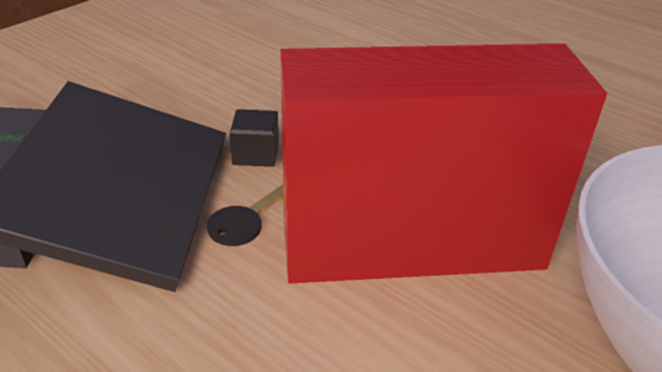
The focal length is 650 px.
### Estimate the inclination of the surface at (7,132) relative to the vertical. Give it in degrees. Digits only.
90

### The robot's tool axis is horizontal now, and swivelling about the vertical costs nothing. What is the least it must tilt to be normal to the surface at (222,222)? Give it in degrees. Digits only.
90

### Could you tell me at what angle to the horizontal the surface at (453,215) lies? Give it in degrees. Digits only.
90

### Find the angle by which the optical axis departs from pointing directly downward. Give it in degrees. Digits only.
51

